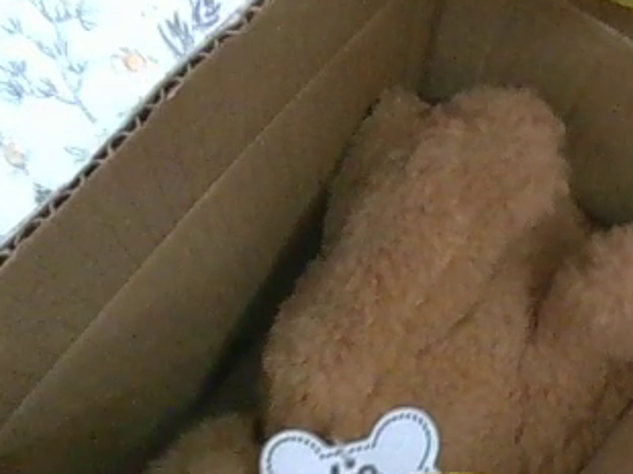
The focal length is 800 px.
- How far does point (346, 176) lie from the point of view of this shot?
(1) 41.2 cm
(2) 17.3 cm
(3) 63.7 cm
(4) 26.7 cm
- (4) 26.7 cm
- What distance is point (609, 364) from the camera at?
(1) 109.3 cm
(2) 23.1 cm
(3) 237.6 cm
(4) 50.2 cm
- (2) 23.1 cm
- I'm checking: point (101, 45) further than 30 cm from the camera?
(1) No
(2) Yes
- (2) Yes
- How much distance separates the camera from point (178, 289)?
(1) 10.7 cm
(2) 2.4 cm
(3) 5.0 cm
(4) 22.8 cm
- (4) 22.8 cm
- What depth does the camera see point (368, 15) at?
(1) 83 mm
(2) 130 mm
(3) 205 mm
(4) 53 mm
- (3) 205 mm
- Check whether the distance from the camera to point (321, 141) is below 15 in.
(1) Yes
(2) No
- (1) Yes
